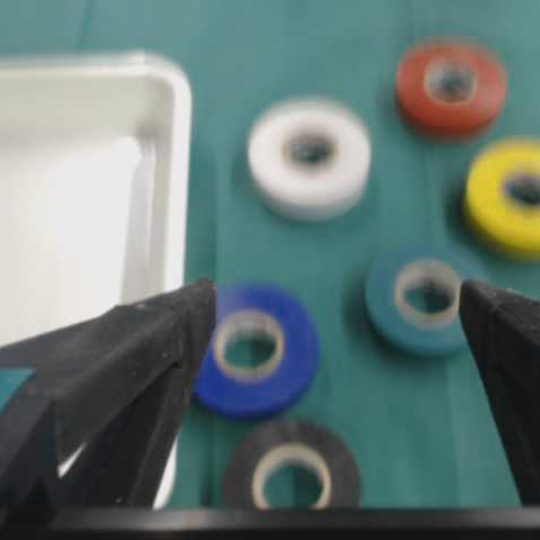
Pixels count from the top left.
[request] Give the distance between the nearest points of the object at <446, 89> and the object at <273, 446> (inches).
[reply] 8.5 inches
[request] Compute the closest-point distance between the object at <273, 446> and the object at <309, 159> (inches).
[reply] 5.3 inches
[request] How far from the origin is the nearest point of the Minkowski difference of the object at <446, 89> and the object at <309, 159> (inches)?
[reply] 1.3 inches
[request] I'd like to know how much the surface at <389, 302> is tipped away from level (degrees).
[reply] 3 deg
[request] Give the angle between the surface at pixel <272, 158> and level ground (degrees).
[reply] 2 deg
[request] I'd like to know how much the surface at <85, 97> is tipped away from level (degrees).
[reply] 87 deg
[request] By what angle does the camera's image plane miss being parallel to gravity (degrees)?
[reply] 60 deg
